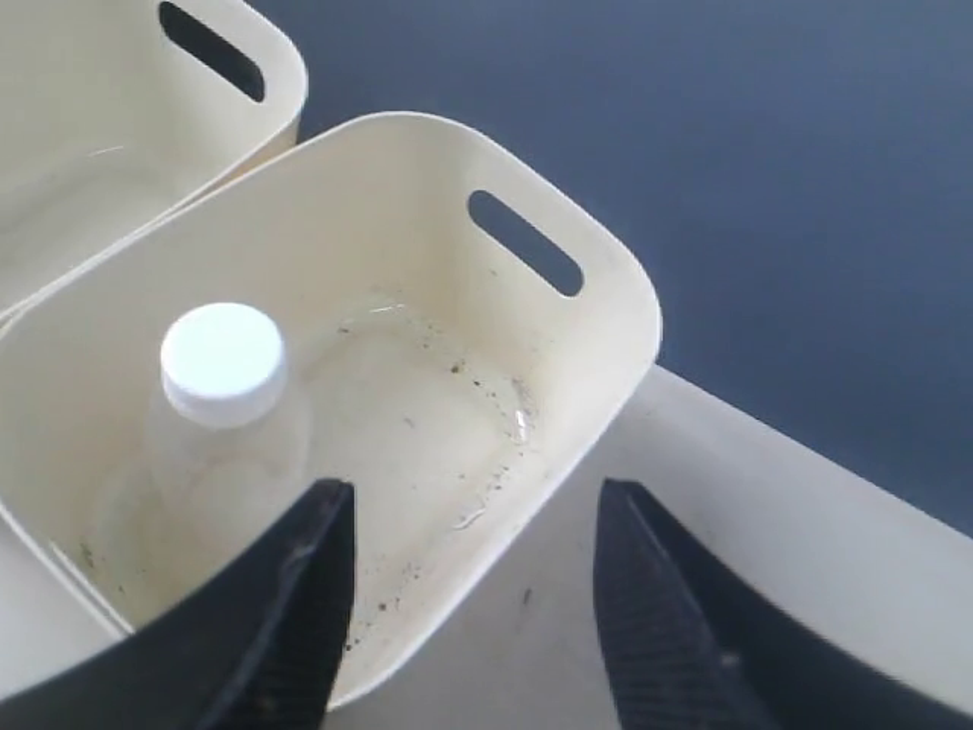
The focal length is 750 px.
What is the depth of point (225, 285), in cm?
33.9
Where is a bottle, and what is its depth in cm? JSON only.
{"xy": [228, 426], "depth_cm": 26.1}
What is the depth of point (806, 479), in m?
0.471
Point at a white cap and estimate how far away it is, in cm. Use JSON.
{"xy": [224, 356], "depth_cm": 25.3}
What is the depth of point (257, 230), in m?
0.335
